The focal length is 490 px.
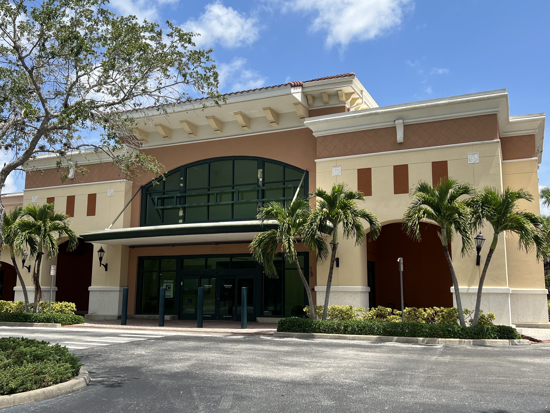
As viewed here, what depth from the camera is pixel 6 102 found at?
1059 centimetres

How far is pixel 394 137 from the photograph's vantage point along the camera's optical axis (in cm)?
1841

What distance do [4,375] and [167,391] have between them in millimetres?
2304

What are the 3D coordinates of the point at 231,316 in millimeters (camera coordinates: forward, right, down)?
(21328, -1872, 4759)

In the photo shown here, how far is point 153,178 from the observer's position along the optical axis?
1642cm

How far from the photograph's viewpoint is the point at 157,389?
7.54m

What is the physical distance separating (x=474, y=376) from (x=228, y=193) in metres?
14.7

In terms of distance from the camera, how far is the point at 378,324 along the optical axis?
1521cm

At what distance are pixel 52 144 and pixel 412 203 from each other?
10.6m

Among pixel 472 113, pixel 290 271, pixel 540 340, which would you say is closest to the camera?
pixel 540 340

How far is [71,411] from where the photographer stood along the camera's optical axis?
6.33 metres

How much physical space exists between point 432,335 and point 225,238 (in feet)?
30.8

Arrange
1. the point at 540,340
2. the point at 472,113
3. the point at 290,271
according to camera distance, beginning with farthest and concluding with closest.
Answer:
the point at 290,271
the point at 472,113
the point at 540,340

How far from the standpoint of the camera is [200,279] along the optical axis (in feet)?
72.6

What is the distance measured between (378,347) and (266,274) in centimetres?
602

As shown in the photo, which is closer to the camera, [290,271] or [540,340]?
[540,340]

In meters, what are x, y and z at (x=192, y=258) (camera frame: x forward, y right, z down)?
(22.39, -3.74, 2.35)

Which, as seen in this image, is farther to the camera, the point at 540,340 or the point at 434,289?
the point at 434,289

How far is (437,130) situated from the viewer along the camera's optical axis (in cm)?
1778

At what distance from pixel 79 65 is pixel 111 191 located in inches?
547

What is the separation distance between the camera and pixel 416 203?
591 inches

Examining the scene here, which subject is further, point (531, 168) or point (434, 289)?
point (434, 289)

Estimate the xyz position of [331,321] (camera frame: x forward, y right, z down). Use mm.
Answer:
(15812, 1818, 3699)
